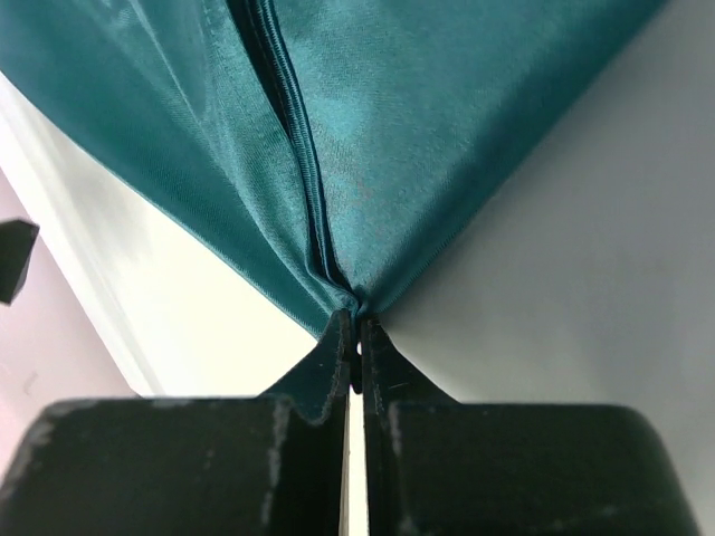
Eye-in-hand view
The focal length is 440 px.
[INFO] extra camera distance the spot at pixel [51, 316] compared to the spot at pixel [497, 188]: 626 mm
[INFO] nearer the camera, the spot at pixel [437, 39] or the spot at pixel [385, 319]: the spot at pixel [437, 39]
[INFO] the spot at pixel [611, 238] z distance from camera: 80 mm
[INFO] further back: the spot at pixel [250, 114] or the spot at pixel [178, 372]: the spot at pixel [178, 372]
